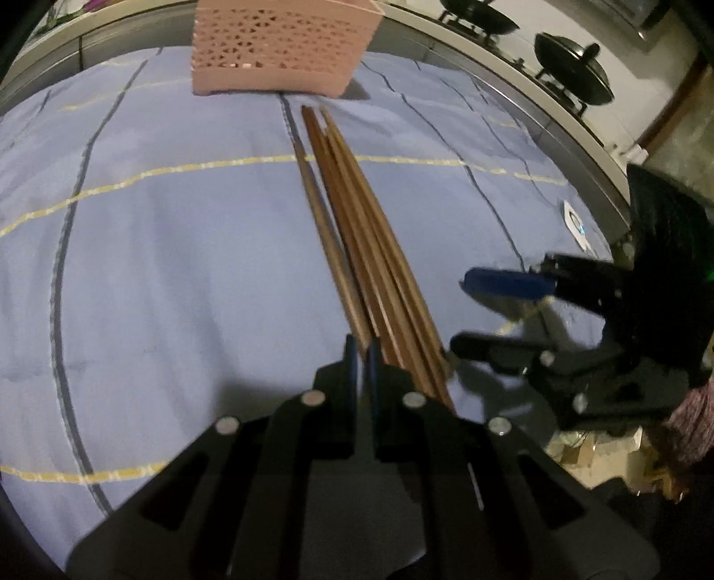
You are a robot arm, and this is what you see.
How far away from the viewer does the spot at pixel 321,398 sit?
It's about 78 mm away.
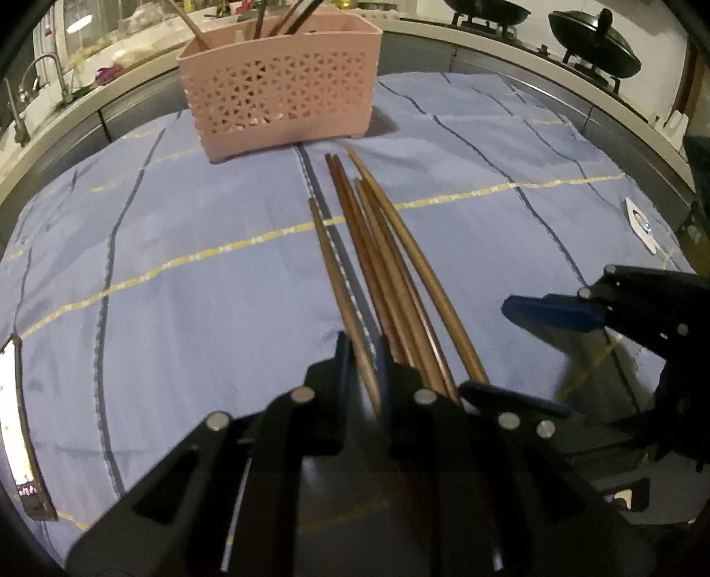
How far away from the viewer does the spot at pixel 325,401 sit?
It's about 76 mm away.
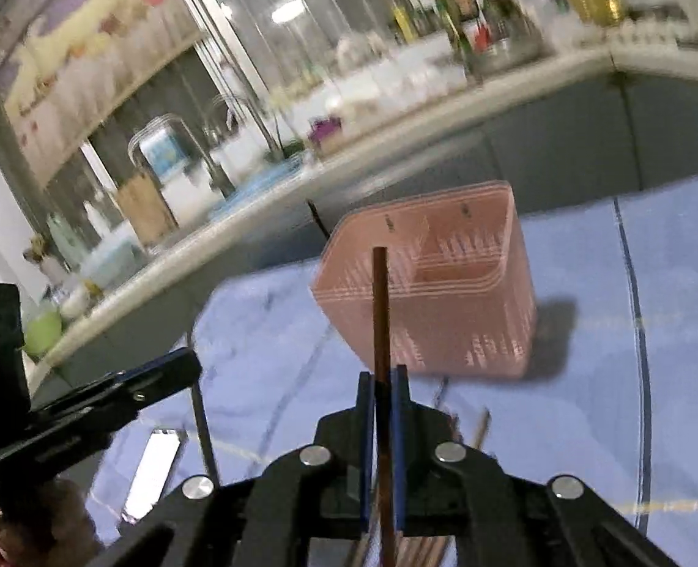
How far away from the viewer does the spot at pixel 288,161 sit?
It's about 1025 mm away.
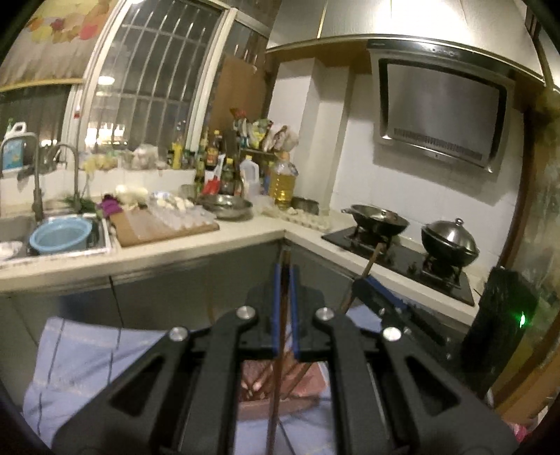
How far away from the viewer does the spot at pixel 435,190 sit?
It's about 989 mm away.
